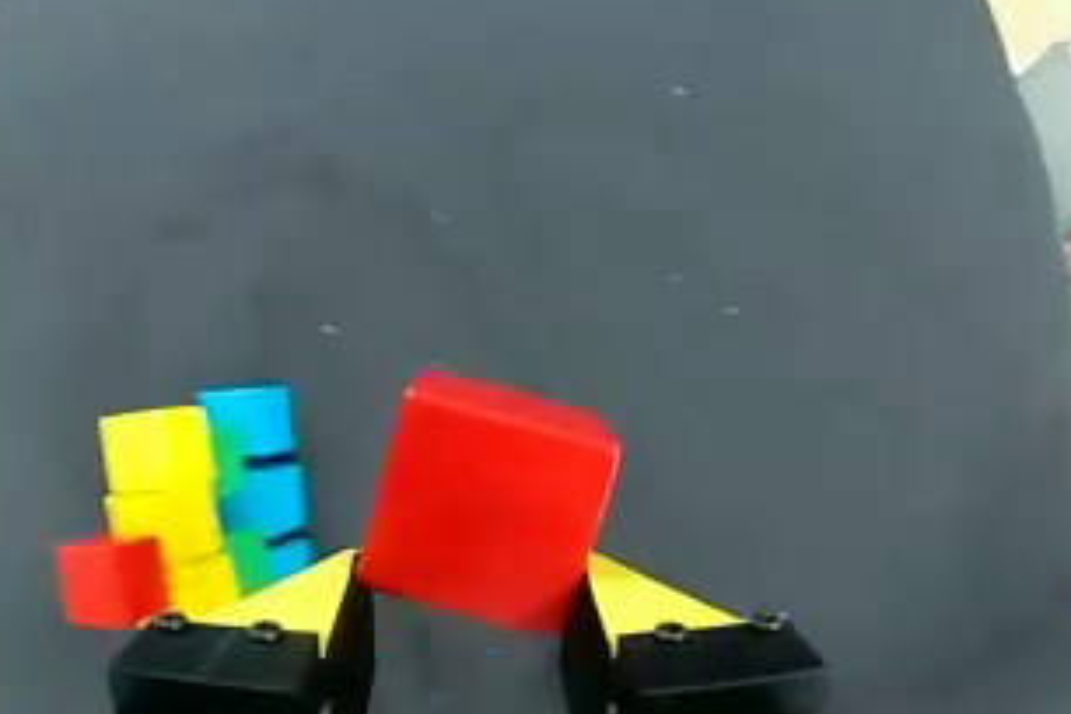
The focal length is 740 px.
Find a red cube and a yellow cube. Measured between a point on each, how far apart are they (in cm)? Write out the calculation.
Red cube: at (495, 484), depth ≈ 9.5 cm
Yellow cube: at (155, 449), depth ≈ 25.4 cm
Difference in the image plane ≈ 12.5 cm
Depth difference = 25.4 − 9.5 = 15.9 cm
Straight-line distance = √(difference in the image plane² + depth difference²) = √(12.5² + 15.9²) = 20.2 cm
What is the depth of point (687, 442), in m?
0.296
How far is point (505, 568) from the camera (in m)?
0.095
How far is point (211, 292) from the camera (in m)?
0.355
